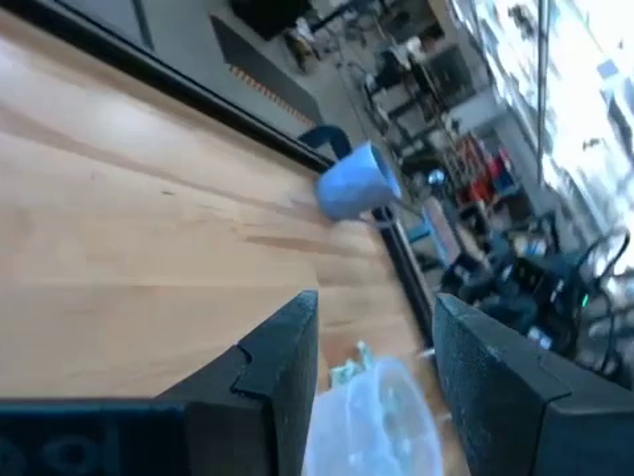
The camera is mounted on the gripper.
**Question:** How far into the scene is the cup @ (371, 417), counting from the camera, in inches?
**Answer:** About 11.8 in.

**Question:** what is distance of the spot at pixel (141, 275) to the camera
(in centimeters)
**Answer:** The depth is 28.0 cm.

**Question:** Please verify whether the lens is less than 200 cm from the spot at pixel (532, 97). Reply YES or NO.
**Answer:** NO

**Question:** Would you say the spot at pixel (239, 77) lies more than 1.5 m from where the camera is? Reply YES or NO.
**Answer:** YES

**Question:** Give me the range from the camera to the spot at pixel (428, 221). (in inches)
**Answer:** The spot at pixel (428, 221) sits about 74.2 in away.

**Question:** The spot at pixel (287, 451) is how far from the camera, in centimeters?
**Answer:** Approximately 7.3 cm.

